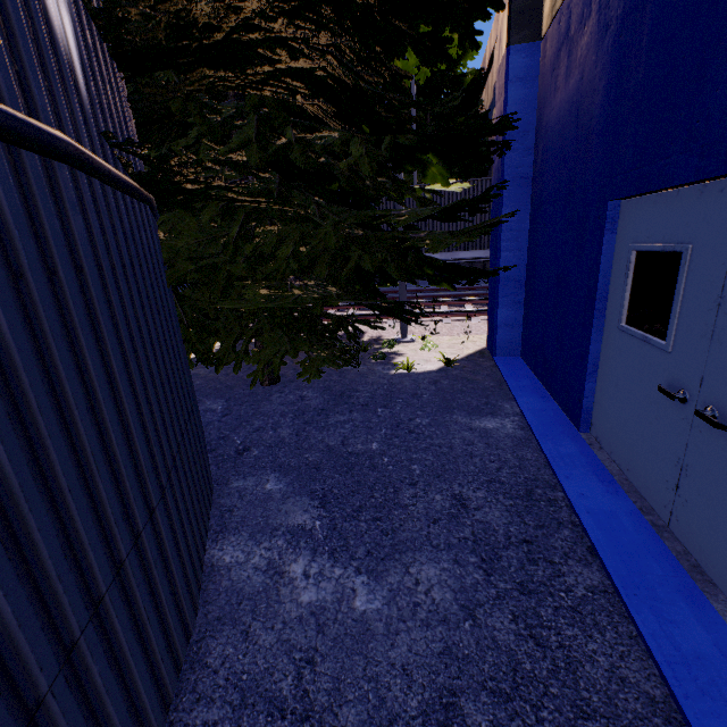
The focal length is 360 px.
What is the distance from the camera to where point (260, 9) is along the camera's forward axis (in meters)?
2.43

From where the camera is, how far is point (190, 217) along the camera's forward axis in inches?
168

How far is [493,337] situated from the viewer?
23.3ft

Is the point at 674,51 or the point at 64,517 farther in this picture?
the point at 674,51

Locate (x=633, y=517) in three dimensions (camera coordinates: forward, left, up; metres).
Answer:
(2.96, -2.20, -1.25)

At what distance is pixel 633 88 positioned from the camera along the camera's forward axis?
3.05m

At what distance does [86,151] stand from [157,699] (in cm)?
278

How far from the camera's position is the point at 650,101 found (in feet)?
9.23

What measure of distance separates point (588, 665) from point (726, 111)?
3.24m

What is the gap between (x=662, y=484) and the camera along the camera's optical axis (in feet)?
9.49

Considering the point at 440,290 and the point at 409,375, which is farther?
the point at 440,290

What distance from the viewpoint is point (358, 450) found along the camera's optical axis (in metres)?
4.31

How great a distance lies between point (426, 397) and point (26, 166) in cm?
501

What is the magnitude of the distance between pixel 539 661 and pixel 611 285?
3323 millimetres

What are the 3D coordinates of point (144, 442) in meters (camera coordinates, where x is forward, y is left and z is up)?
(2.01, 1.21, -0.44)

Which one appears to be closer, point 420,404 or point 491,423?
point 491,423

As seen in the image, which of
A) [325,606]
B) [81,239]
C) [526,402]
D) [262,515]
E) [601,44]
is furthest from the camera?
[526,402]

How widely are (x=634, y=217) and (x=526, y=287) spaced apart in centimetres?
333

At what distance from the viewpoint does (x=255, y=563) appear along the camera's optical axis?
2836 mm

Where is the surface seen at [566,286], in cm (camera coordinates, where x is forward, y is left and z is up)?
(461, -257, 97)

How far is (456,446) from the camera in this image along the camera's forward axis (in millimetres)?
4234

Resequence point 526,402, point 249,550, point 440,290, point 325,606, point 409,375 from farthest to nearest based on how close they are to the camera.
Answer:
point 440,290, point 409,375, point 526,402, point 249,550, point 325,606

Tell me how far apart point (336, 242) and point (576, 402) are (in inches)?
131
